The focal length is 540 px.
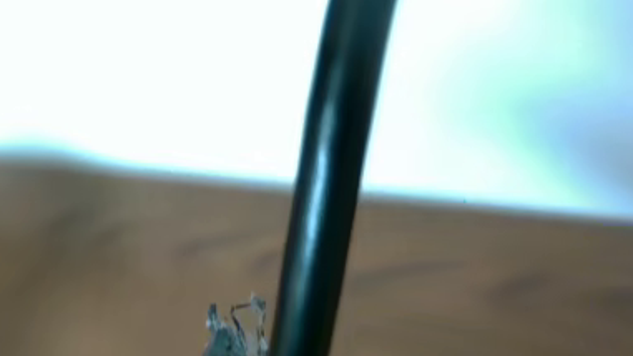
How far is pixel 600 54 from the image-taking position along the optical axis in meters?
0.375

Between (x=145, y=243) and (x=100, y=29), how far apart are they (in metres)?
0.277

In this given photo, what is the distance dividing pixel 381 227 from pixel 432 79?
0.674 ft

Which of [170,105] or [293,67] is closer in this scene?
[293,67]

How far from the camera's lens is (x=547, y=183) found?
0.509 metres

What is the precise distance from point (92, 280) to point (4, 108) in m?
0.233

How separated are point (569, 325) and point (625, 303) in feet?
0.168

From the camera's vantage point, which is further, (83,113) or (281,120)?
(83,113)

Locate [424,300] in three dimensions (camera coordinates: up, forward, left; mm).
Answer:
(-117, 535, -101)

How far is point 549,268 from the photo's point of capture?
0.532 meters

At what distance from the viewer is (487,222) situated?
1.861 feet

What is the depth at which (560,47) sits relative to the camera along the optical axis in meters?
0.377

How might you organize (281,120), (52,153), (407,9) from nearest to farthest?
(407,9) → (281,120) → (52,153)

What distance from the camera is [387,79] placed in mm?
435

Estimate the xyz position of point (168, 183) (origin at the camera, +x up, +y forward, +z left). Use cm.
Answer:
(-0.7, 67.2, 19.0)

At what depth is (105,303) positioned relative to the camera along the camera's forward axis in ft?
1.956

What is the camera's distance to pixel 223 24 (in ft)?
1.370

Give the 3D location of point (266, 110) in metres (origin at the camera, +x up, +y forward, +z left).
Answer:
(0.063, 0.501, 0.048)

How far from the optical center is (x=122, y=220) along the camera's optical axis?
65.5cm

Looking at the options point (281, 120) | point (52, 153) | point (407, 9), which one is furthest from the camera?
point (52, 153)

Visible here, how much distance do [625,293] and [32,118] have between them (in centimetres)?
64.5

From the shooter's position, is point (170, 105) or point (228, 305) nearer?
point (170, 105)
